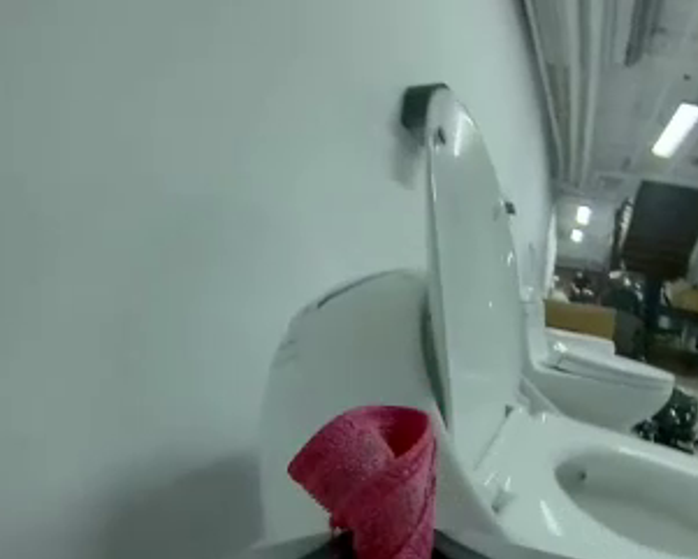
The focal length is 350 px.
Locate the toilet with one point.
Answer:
[631, 495]

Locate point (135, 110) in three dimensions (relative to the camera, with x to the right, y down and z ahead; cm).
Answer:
(-23.2, -19.3, 35.6)

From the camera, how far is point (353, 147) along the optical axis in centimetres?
68.7

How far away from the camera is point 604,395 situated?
88.2 cm

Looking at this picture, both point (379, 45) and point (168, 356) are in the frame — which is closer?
point (168, 356)

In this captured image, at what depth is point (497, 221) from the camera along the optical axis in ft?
1.466

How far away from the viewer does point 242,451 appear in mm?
478

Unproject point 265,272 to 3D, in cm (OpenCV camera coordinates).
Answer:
(-12.3, -1.2, 52.1)

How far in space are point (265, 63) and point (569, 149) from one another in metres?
4.032

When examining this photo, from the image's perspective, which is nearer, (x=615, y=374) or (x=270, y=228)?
(x=270, y=228)

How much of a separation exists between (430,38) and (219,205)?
867 mm

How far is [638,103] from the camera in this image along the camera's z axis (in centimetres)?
258.8

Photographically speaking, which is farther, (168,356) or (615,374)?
(615,374)

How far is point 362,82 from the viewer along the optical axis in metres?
0.701

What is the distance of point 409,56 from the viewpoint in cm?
84.9

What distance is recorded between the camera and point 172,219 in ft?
1.322

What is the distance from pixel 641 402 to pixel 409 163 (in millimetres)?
998

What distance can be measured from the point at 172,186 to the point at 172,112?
0.089m
